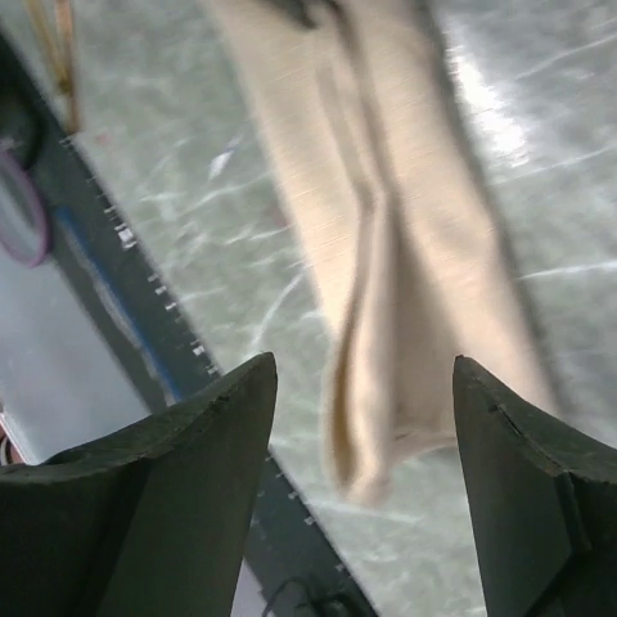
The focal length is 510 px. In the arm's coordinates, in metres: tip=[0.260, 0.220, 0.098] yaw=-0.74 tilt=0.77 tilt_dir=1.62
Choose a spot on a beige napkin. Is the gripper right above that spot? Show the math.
Beige napkin: at (386, 205)
Going straight down, the gripper lands at: (481, 292)
Error right in the picture ≈ -0.039 m
Error up in the picture ≈ 0.034 m
Picture right, in the arm's axes = (cos(yaw), sin(yaw)) = (cos(-0.74), sin(-0.74)) = (0.738, -0.674)
Picture up, in the arm's axes = (-sin(yaw), cos(yaw)) = (0.674, 0.738)
Move = error right × picture right + error up × picture up = -0.039 × (0.738, -0.674) + 0.034 × (0.674, 0.738) = (-0.006, 0.051) m
Target = tip + move = (0.260, 0.220) + (-0.006, 0.051) = (0.254, 0.271) m
Distance to move = √((-0.006)² + 0.051²) = 0.051 m
Lined up (within 0.02 m)? 0.051 ≥ 0.02, so no
